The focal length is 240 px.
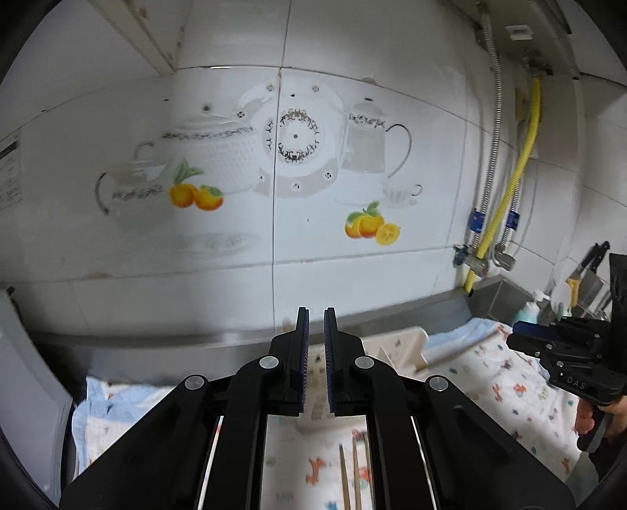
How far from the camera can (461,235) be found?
433 mm

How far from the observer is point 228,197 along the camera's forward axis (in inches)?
10.38

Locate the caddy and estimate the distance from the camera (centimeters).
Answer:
(396,345), 33.0 centimeters

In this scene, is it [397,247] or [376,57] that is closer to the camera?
[376,57]

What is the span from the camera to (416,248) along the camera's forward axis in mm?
399

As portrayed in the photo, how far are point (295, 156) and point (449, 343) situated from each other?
51.7cm

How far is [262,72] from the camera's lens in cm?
21.3

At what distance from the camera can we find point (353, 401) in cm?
6.6

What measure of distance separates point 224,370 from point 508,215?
653 millimetres

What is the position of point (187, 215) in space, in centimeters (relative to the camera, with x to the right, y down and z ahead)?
(-15.2, -4.4, 25.4)

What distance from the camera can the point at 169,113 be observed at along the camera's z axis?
19.8 cm

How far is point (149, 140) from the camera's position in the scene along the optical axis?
7.92 inches

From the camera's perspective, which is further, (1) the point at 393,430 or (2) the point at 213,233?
(2) the point at 213,233

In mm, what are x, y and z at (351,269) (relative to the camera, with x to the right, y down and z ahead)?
(54, 24, 367)

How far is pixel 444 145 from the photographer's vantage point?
0.33 m

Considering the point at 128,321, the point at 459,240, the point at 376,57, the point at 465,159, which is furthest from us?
the point at 459,240

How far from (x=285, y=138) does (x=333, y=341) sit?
24.1cm

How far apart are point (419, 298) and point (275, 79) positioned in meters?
0.46
